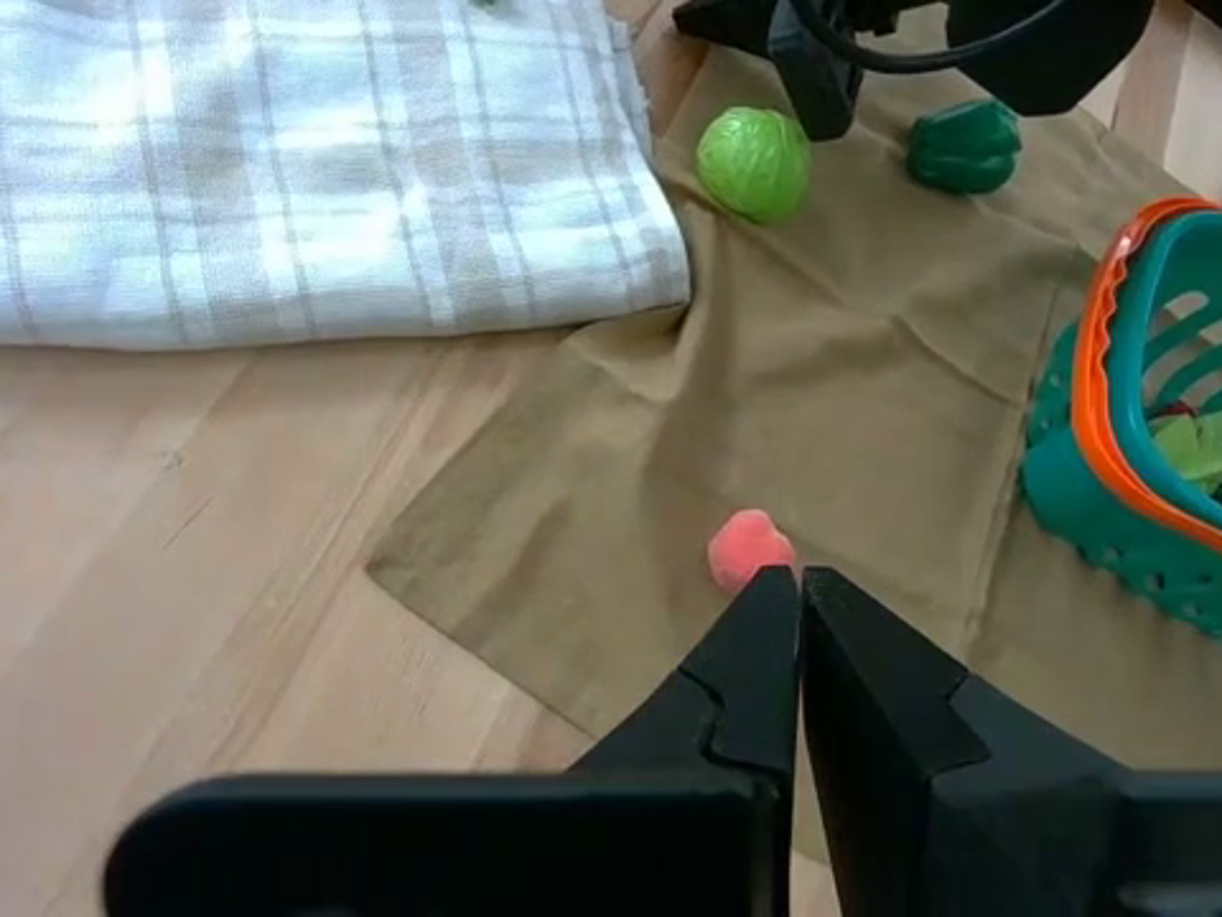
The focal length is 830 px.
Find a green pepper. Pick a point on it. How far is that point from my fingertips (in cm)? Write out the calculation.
Where the fingertips would meet: at (812, 610), depth ~ 11.0 cm
Green pepper: at (963, 143), depth ~ 41.5 cm
Ahead = object depth - fingertip depth = 41.5 - 11.0 = 30.5 cm
Right of the fingertips ~ 10.5 cm
Down from the fingertips ~ -18.1 cm
Distance = sqrt(ahead**2 + right**2 + down**2) = sqrt(30.5**2 + 10.5**2 + (-18.1)**2) = 37.0 cm
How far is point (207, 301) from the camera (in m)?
0.270
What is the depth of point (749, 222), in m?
0.381
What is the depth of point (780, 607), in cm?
9.1
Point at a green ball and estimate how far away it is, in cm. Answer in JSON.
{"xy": [754, 161], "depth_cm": 35.7}
